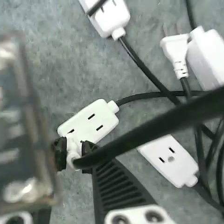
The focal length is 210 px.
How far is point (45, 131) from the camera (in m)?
0.200
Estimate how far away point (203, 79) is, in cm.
19.5
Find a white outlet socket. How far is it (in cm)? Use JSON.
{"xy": [87, 122], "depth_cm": 18.1}
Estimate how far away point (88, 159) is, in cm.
10.9
